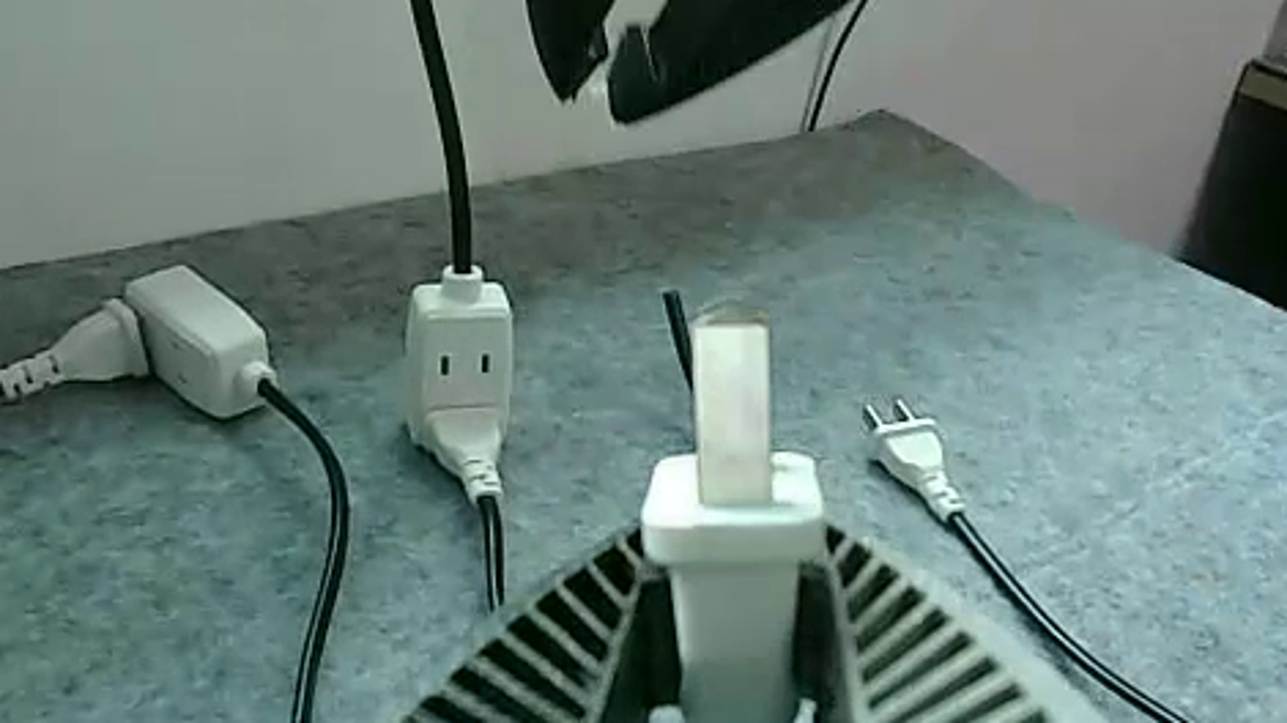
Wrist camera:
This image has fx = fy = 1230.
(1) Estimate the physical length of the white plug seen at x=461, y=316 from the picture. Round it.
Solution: 6 centimeters end to end.
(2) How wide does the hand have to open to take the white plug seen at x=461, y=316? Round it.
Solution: roughly 3 centimeters
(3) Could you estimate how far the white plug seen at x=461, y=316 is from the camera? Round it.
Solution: Close to 36 centimeters.
